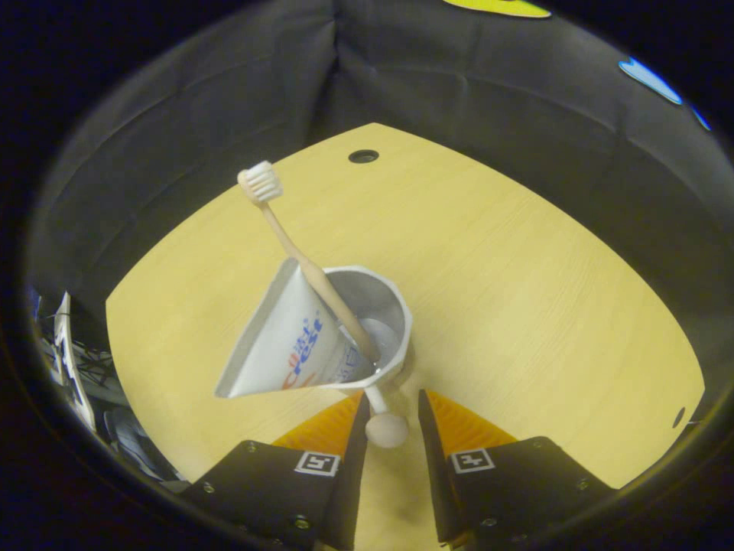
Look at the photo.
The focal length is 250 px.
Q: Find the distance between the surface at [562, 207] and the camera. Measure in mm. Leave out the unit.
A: 356
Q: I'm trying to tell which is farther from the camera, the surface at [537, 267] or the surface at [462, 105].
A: surface at [462, 105]
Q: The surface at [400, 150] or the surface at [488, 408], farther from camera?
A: surface at [400, 150]
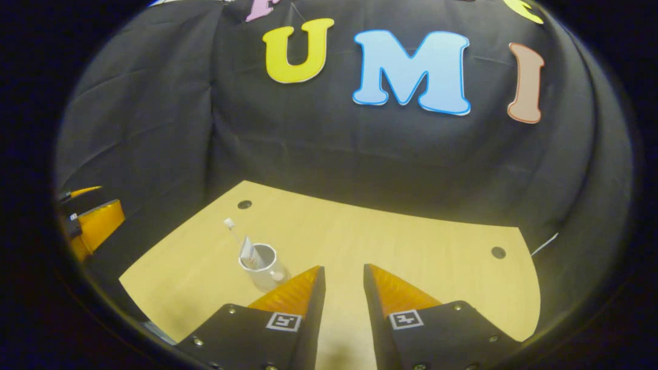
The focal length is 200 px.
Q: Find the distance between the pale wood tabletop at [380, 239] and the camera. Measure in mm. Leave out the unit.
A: 535
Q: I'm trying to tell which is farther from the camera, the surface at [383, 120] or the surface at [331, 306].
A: surface at [383, 120]
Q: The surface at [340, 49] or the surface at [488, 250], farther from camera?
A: surface at [340, 49]
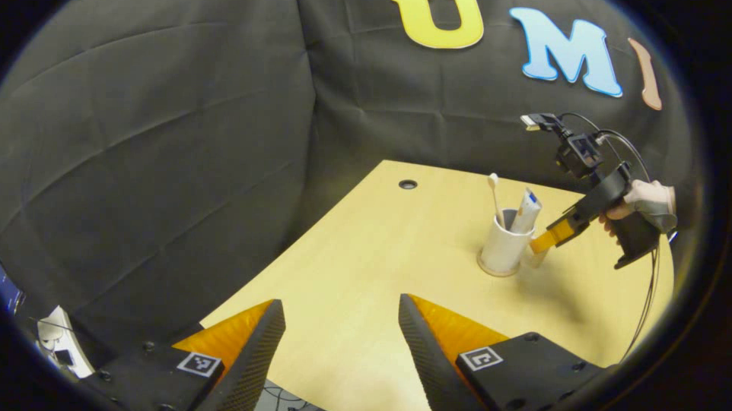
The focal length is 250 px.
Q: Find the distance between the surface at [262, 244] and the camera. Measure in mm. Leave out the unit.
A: 954
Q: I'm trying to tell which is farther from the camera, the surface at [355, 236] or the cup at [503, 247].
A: surface at [355, 236]
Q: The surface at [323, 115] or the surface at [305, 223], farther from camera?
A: surface at [305, 223]
